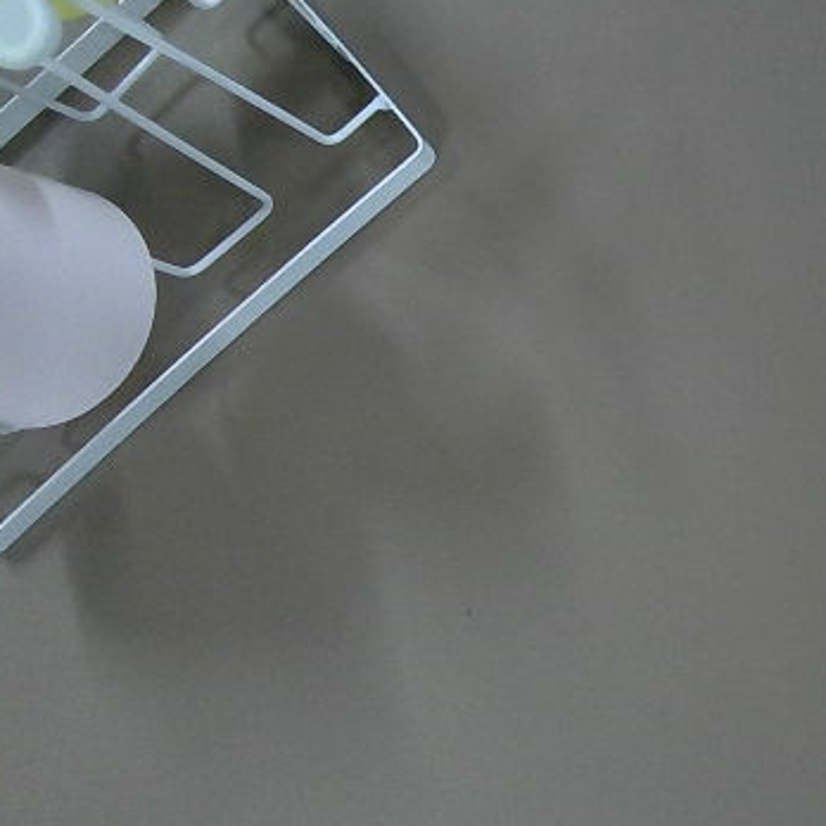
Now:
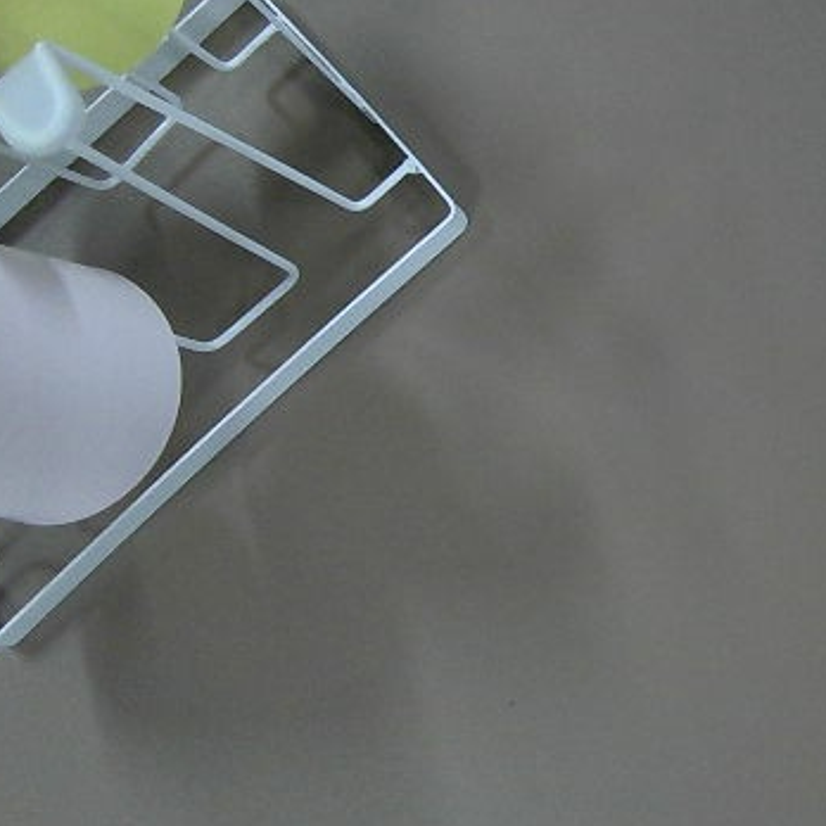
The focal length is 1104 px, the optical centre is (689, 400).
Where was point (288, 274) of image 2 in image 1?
[263, 203]
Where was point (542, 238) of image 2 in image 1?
[507, 174]
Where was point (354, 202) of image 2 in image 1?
[327, 136]
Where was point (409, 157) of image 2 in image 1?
[380, 95]
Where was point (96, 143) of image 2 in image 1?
[85, 74]
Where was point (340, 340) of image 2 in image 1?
[313, 269]
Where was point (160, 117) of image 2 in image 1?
[143, 49]
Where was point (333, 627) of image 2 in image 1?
[303, 540]
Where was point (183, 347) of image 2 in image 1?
[161, 271]
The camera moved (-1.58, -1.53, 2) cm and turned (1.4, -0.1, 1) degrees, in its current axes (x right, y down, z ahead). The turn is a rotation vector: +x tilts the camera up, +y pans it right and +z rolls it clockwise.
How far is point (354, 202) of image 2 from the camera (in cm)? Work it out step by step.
Match in image 1: (327, 136)
Lens distortion: small
Corrected for the turn = (327, 136) rotated by (-1.4, 0.1, -1) degrees = (327, 171)
Disparity in y = 171 − 202 = -31 px
Pixels from centre = 171 − 400 = -229 px
Depth = (focal length × move down − pixels from centre × move ahead) / disparity = (1104 × (-1.53) − (-229) × 2) / (-31) = (-1689.12 − (-458)) / (-31) = -1231.12 / (-31) = 39.7 cm
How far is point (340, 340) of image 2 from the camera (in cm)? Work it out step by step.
Match in image 1: (313, 269)
Lens distortion: small
Corrected for the turn = (313, 269) rotated by (-1.4, 0.1, -1) degrees = (314, 303)
Disparity in y = 303 − 340 = -37 px
Pixels from centre = 303 − 400 = -97 px
Depth = (focal length × move down − pixels from centre × move ahead) / disparity = (1104 × (-1.53) − (-97) × 2) / (-37) = (-1689.12 − (-194)) / (-37) = -1495.12 / (-37) = 40.4 cm
